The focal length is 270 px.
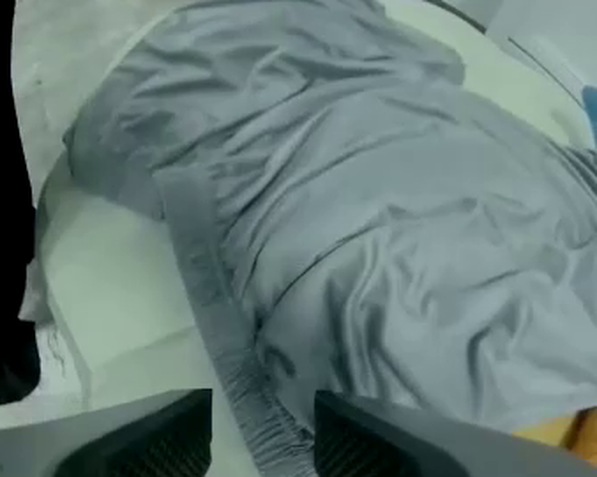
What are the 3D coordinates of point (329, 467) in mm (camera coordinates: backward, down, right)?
(-90, 95, 16)

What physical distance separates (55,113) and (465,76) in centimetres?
80.4

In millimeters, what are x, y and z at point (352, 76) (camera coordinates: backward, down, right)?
(-195, -125, 44)

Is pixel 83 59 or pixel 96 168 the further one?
pixel 83 59

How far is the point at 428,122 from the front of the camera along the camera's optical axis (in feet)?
0.564

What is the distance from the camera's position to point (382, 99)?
0.179 m

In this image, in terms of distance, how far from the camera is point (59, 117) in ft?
1.488

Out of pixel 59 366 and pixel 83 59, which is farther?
pixel 83 59

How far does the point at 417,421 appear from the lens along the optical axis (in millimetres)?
73

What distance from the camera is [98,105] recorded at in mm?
181

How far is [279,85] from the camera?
17.9 centimetres

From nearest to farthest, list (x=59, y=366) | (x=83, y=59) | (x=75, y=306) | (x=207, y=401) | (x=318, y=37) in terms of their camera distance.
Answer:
(x=207, y=401)
(x=75, y=306)
(x=318, y=37)
(x=59, y=366)
(x=83, y=59)

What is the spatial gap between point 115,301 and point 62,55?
95.8cm

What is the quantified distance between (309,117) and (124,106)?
0.475 feet

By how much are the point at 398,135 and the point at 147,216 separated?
17.9cm

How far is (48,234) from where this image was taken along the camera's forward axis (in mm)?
170

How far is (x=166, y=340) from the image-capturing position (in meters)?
0.151
